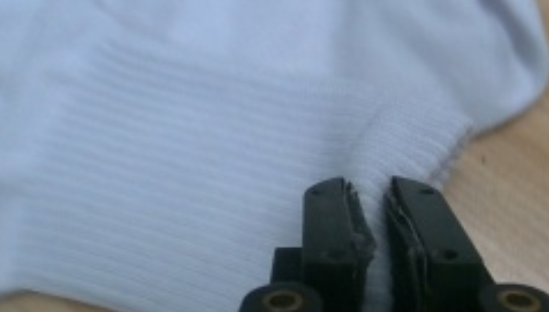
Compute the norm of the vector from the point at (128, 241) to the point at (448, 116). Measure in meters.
roughly 0.076 m
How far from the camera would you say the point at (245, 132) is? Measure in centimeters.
roughly 12.4 cm
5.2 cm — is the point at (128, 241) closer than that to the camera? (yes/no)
no
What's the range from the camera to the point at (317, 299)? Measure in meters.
roughly 0.069 m
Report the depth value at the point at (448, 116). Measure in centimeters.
roughly 10.7 cm
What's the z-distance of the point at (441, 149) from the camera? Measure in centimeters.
roughly 10.4 cm
